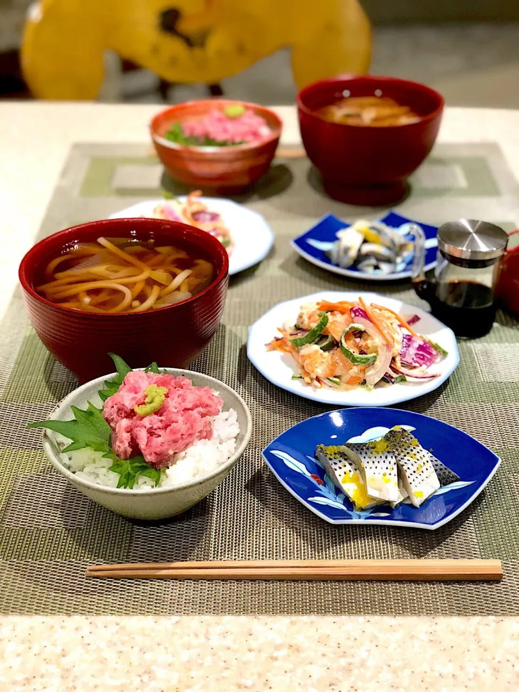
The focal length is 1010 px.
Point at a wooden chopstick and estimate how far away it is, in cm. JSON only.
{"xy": [310, 570], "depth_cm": 59.2}
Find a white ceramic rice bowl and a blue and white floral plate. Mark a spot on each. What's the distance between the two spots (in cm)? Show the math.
White ceramic rice bowl: pixel (151, 496), depth: about 57.1 cm
Blue and white floral plate: pixel (367, 429), depth: about 66.5 cm
Offset across the image: about 13.5 cm
Depth offset = 66.5 - 57.1 = 9.4 cm
Distance = sqrt(offset across the image^2 + depth offset^2) = sqrt(13.5^2 + 9.4^2) = 16.5 cm
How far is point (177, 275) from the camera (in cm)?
72.3
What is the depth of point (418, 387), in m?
0.708
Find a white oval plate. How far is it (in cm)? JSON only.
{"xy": [355, 397], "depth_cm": 69.8}
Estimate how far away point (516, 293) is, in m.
0.811
